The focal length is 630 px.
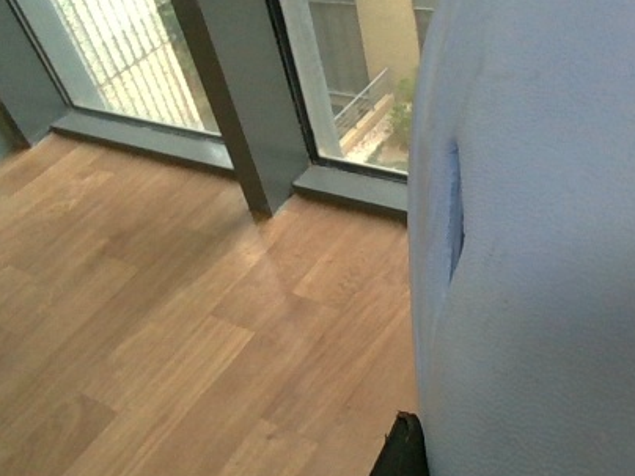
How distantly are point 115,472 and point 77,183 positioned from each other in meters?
0.865

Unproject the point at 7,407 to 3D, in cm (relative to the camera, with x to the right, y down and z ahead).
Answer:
(-49.8, 27.5, 102.8)

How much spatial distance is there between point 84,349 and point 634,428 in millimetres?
1137

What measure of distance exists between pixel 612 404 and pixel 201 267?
117.4 cm

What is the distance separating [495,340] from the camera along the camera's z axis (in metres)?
0.071

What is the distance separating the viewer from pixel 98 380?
1033 millimetres

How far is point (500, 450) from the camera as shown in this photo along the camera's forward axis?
0.067 meters

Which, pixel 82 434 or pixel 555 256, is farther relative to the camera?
pixel 82 434

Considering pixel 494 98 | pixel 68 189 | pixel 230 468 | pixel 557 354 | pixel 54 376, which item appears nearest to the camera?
pixel 557 354

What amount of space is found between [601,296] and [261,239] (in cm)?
118.8

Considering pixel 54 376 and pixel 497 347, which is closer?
pixel 497 347

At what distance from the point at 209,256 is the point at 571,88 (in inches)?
46.21

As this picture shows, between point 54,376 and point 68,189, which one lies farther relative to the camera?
point 68,189

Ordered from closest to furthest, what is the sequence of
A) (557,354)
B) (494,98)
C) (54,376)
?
(557,354) < (494,98) < (54,376)

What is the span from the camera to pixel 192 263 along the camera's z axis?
4.034ft

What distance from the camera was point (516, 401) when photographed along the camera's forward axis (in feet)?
0.221

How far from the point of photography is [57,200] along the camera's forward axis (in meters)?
1.524

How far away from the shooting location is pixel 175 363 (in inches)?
40.44

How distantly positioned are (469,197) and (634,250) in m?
0.022

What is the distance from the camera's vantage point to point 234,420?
0.909 metres

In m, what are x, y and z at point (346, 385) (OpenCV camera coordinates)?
(0.043, 0.219, 0.913)

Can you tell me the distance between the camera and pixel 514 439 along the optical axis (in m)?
0.067

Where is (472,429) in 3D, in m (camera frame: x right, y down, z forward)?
(0.018, 0.022, 0.070)
